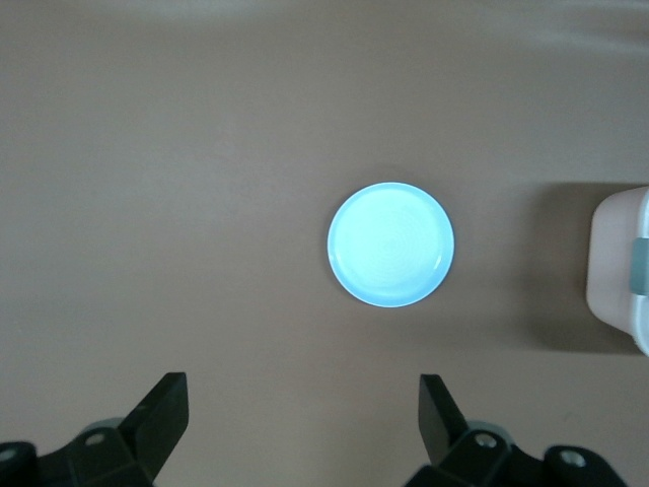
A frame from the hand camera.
The width across the blue plate at 390,244 works out to 7.4 inches.
